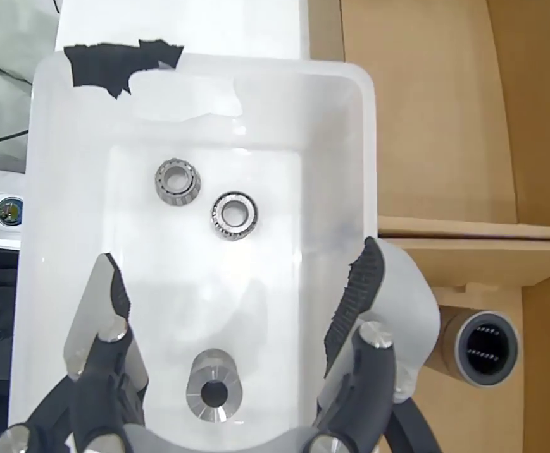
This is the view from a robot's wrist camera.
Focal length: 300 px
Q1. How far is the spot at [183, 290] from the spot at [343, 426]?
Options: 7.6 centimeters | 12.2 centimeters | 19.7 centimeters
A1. 19.7 centimeters

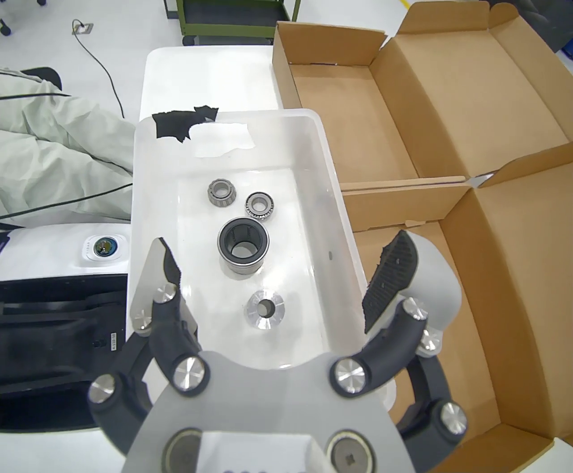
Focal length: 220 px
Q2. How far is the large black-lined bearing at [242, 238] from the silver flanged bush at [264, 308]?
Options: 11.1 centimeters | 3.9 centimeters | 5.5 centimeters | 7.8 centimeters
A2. 7.8 centimeters

